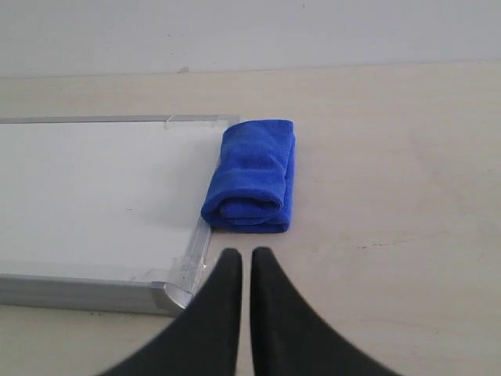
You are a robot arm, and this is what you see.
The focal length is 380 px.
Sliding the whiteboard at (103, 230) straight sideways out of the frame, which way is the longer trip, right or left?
right
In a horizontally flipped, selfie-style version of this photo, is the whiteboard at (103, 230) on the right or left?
right
